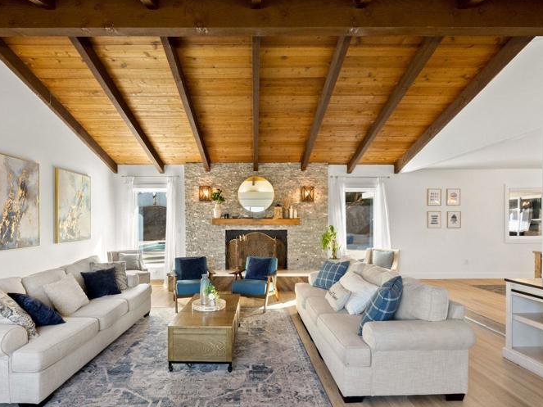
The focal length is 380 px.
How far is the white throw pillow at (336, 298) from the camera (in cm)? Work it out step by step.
Endpoints: (348, 290), (332, 308)
Actual span ~ 26.1 cm
Span in the image = sqrt((348 - 332)**2 + (308 - 290)**2) = 24 px
Depth = focal length * actual span / span in the image = 380 * 26.1 / 24 = 413.2 cm
